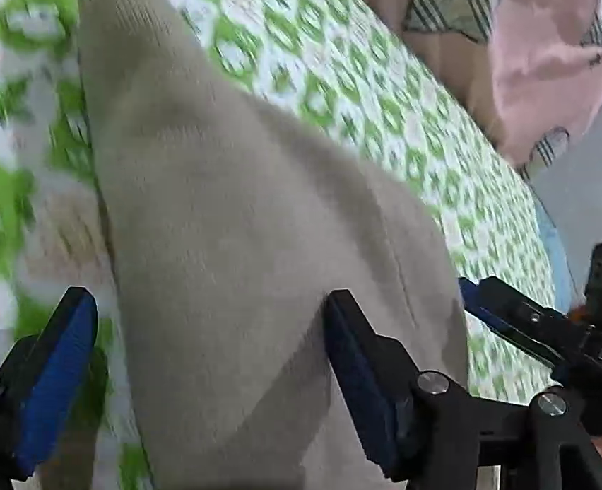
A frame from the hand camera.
In this image, the depth of pixel 464,51 is roughly 54.6 centimetres.
In camera coordinates, pixel 579,273 has a depth of 192.5 centimetres.
The image puts pixel 38,278 at a depth of 13.1 centimetres.
Looking at pixel 149,1 and pixel 164,361, the camera sits closer to pixel 164,361.
